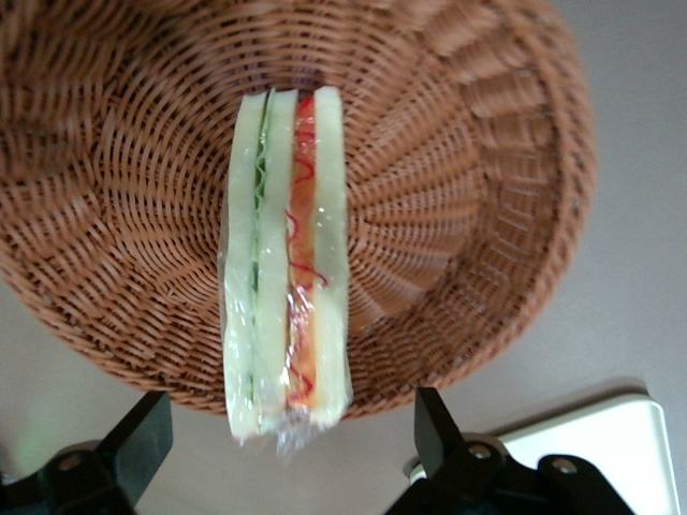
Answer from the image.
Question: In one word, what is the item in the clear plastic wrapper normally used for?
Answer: Eating

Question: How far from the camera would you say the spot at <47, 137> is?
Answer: approx. 0.191 m

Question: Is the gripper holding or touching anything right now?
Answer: No, its black fingers are apart with nothing held between them.

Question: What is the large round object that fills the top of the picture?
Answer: It is a brown woven wicker basket.

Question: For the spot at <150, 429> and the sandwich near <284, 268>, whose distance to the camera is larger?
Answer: the sandwich near <284, 268>

